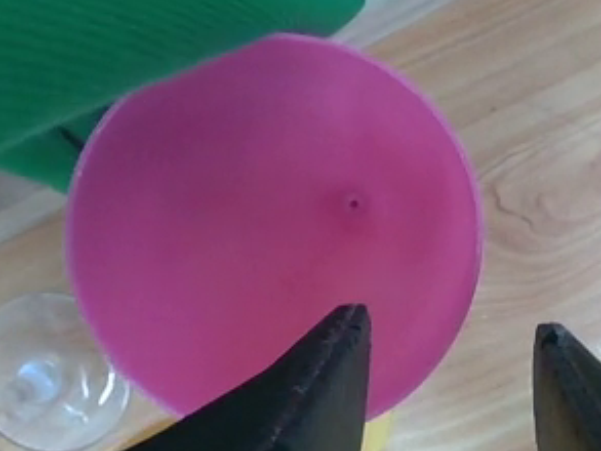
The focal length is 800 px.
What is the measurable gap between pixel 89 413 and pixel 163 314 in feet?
0.629

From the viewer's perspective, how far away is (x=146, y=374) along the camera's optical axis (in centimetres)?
17.5

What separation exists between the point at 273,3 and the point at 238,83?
0.080 feet

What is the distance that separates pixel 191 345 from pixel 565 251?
182 mm

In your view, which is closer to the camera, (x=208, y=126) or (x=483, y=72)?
(x=208, y=126)

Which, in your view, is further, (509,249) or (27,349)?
(27,349)

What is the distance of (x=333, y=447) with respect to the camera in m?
0.110

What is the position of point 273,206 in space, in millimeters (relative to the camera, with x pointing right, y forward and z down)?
(-6, 191, -4)

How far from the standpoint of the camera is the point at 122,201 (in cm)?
17.9

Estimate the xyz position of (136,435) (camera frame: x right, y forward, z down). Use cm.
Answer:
(-6.7, 35.3, 8.8)

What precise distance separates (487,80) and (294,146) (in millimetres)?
152

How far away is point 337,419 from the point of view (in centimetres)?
11.3

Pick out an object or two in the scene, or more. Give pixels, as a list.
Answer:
- magenta glass (275, 222)

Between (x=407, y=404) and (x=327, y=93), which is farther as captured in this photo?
(x=407, y=404)

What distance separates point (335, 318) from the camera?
0.140 m

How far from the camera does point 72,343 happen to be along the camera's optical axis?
355 mm

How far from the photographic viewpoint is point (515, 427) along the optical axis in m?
0.322

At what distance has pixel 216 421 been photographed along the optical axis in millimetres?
94
